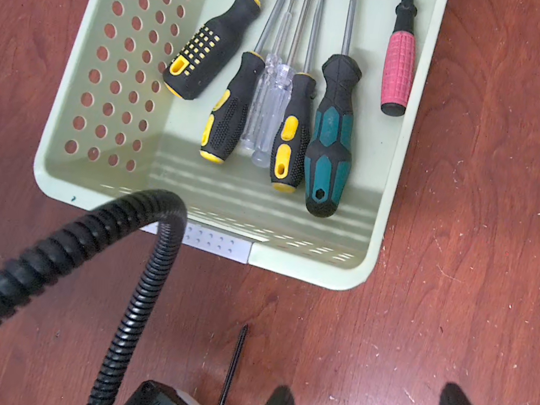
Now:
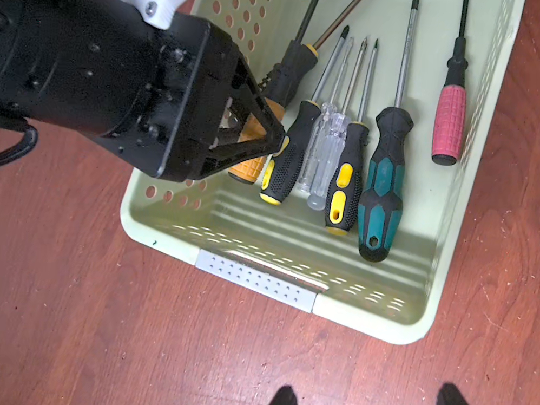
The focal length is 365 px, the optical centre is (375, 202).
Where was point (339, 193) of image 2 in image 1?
[284, 147]
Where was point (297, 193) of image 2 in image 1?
[241, 151]
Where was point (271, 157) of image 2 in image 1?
[210, 112]
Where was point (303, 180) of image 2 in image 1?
[247, 136]
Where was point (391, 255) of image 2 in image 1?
[341, 210]
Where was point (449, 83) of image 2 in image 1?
[398, 29]
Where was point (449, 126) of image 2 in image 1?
[398, 74]
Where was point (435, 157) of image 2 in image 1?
[384, 107]
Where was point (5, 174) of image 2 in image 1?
out of view
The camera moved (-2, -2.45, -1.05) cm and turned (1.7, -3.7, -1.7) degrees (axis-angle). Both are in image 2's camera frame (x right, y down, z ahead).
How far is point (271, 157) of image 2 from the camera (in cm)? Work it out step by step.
Same point in image 1: (210, 112)
Lens distortion: small, but non-square pixels can throw off triangulation
Depth by eye ~ 29.0 cm
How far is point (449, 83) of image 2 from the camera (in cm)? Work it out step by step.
Same point in image 1: (398, 29)
Lens distortion: small, but non-square pixels can throw off triangulation
Depth by eye ~ 28.3 cm
